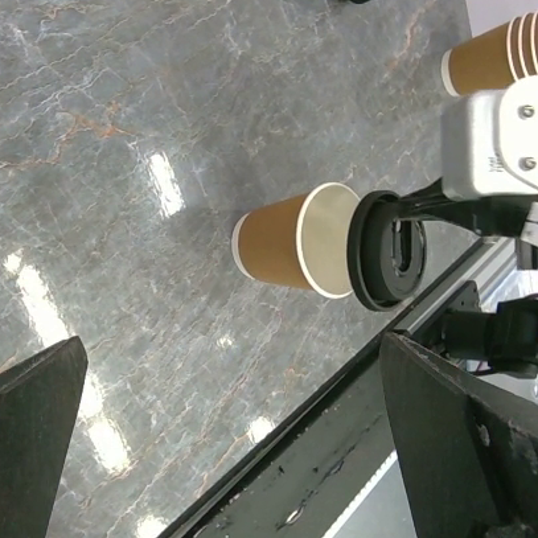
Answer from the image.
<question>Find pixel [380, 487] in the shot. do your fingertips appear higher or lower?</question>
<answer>higher</answer>
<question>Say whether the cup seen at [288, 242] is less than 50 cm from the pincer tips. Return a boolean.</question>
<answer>true</answer>
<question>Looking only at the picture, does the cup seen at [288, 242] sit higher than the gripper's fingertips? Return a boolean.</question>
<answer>true</answer>
